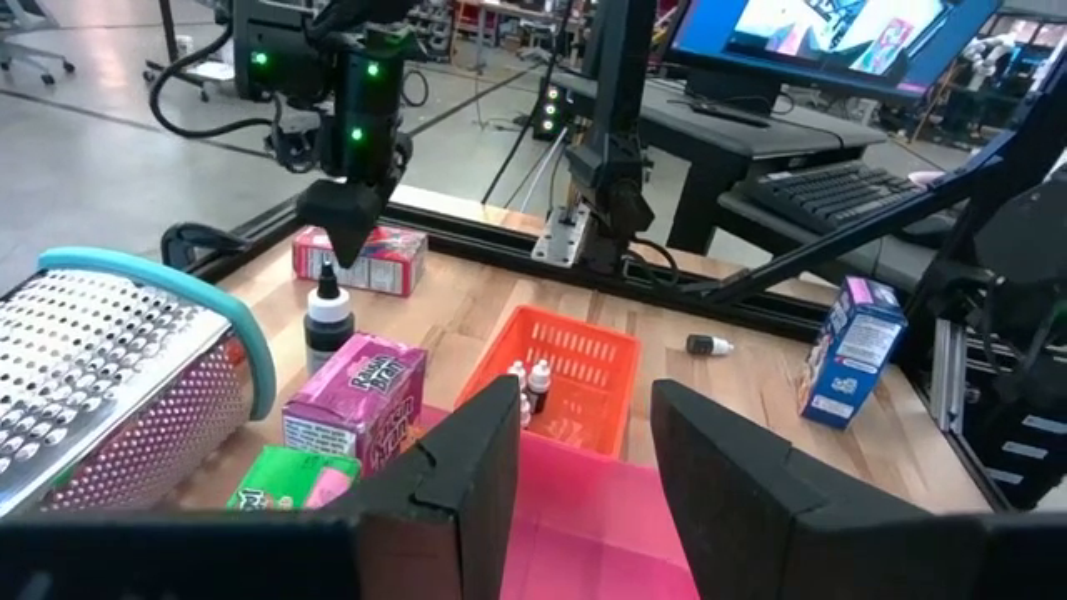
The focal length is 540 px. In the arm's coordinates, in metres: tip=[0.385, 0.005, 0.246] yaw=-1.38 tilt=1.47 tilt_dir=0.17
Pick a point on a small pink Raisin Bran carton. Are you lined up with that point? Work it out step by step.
Small pink Raisin Bran carton: pixel (354, 409)
Where the gripper would land if lowered straight down: below the picture
Gap right in the picture ≈ -0.076 m
Gap up in the picture ≈ 0.110 m
Picture right, in the arm's axes = (cos(yaw), sin(yaw)) = (cos(-1.38), sin(-1.38)) = (0.190, -0.982)
Picture up, in the arm's axes = (-sin(yaw), cos(yaw)) = (0.982, 0.190)
Move = gap right * picture right + gap up * picture up = -0.076 * (0.190, -0.982) + 0.110 * (0.982, 0.190) = (0.094, 0.096) m
Goal = tip + move = (0.385, 0.005) + (0.094, 0.096) = (0.479, 0.101) m
Length of the move = sqrt(0.094^2 + 0.096^2) = 0.134 m
Lined up (within 0.02 m)? 0.134 >= 0.02, so no
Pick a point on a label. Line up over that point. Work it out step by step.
Label: pixel (320, 439)
Where the gripper would land if lowered straight down: below the picture
Gap right in the picture ≈ -0.088 m
Gap up in the picture ≈ 0.102 m
Picture right, in the arm's axes = (cos(yaw), sin(yaw)) = (cos(-1.38), sin(-1.38)) = (0.190, -0.982)
Picture up, in the arm's axes = (-sin(yaw), cos(yaw)) = (0.982, 0.190)
Move = gap right * picture right + gap up * picture up = -0.088 * (0.190, -0.982) + 0.102 * (0.982, 0.190) = (0.083, 0.106) m
Goal = tip + move = (0.385, 0.005) + (0.083, 0.106) = (0.468, 0.111) m
Length of the move = sqrt(0.083^2 + 0.106^2) = 0.135 m
Lined up before the move (within 0.02 m)? 0.135 >= 0.02, so no
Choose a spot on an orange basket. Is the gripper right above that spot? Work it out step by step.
Orange basket: pixel (591, 355)
Where the gripper would land if lowered straight down: below the picture
Gap right in the picture ≈ 0.070 m
Gap up in the picture ≈ 0.320 m
Picture right, in the arm's axes = (cos(yaw), sin(yaw)) = (cos(-1.38), sin(-1.38)) = (0.190, -0.982)
Picture up, in the arm's axes = (-sin(yaw), cos(yaw)) = (0.982, 0.190)
Move = gap right * picture right + gap up * picture up = 0.070 * (0.190, -0.982) + 0.320 * (0.982, 0.190) = (0.328, -0.008) m
Goal = tip + move = (0.385, 0.005) + (0.328, -0.008) = (0.713, -0.003) m
Length of the move = sqrt(0.328^2 + (-0.008)^2) = 0.328 m
Lined up (within 0.02 m)? 0.328 >= 0.02, so no
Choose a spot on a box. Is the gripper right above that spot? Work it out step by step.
Box: pixel (864, 325)
Where the gripper would land if lowered straight down: below the picture
Gap right in the picture ≈ 0.287 m
Gap up in the picture ≈ 0.308 m
Picture right, in the arm's axes = (cos(yaw), sin(yaw)) = (cos(-1.38), sin(-1.38)) = (0.190, -0.982)
Picture up, in the arm's axes = (-sin(yaw), cos(yaw)) = (0.982, 0.190)
Move = gap right * picture right + gap up * picture up = 0.287 * (0.190, -0.982) + 0.308 * (0.982, 0.190) = (0.357, -0.223) m
Goal = tip + move = (0.385, 0.005) + (0.357, -0.223) = (0.742, -0.218) m
Length of the move = sqrt(0.357^2 + (-0.223)^2) = 0.421 m
Lined up (within 0.02 m)? 0.421 >= 0.02, so no
